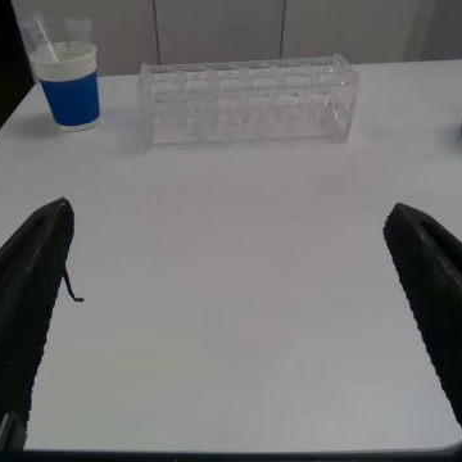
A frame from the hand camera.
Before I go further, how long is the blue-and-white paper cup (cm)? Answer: 10.7 centimeters
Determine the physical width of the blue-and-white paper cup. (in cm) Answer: 6.5 centimeters
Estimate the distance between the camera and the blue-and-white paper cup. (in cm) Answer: 48.0 centimeters
